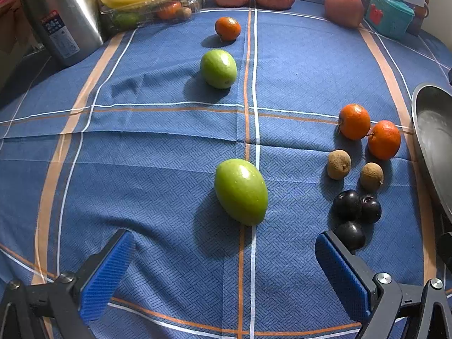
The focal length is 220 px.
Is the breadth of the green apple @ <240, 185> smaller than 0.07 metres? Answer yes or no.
yes

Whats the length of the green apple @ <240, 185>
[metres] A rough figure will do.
The overall length of the green apple @ <240, 185> works out to 0.05 metres.

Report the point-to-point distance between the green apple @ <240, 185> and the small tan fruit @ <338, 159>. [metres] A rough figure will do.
The 3D distance between the green apple @ <240, 185> and the small tan fruit @ <338, 159> comes to 0.09 metres.

